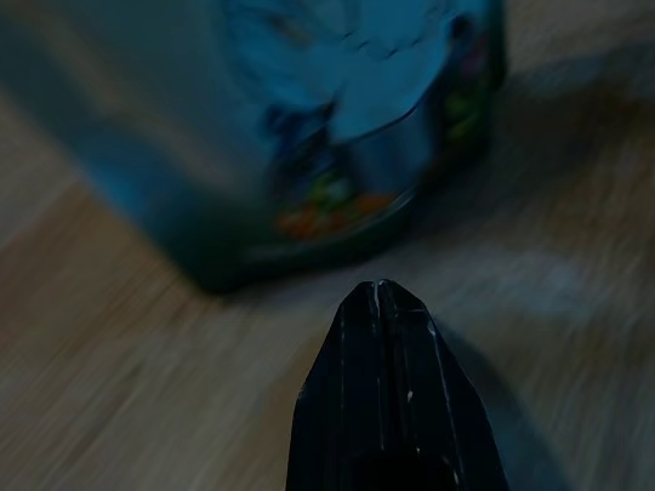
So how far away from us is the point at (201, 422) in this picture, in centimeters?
11.6 centimeters
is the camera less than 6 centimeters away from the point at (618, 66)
no
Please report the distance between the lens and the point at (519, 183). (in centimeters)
13.1 centimeters
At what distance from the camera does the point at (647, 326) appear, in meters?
0.098 meters
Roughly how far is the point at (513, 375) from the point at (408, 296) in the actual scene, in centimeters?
2.8 centimeters
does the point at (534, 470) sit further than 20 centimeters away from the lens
no
